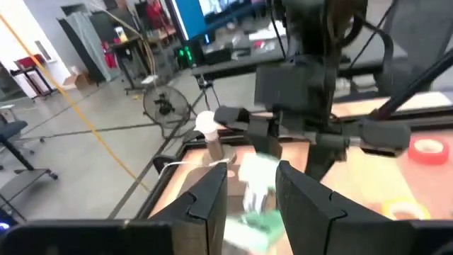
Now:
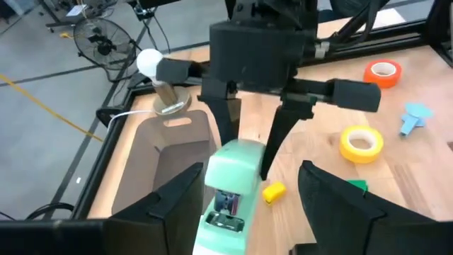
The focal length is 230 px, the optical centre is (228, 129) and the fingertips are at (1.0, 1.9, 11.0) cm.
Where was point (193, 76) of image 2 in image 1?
[242, 120]
